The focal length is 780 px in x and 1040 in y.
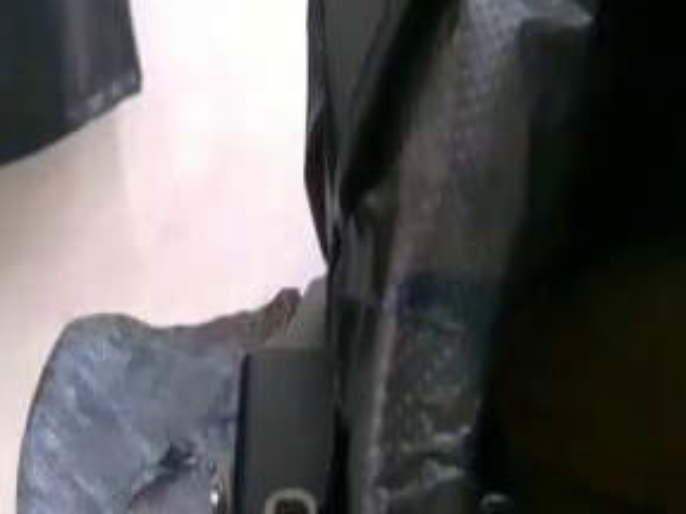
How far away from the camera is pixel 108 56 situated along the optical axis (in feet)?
1.431

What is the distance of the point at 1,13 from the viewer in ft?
1.211

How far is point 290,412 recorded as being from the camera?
0.113 meters

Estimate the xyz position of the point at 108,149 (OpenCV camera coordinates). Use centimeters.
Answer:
(-15.5, -5.3, 50.8)

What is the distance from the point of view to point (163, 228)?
22.23 inches

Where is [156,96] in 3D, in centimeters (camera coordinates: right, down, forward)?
(-12.9, -8.2, 53.2)

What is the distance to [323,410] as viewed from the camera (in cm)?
11.1

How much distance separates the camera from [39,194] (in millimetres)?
469

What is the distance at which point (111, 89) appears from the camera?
43.9 cm

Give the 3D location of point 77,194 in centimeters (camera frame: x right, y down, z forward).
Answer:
(-17.2, -3.0, 49.5)

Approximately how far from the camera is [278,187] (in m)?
0.668

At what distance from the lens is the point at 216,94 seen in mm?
581
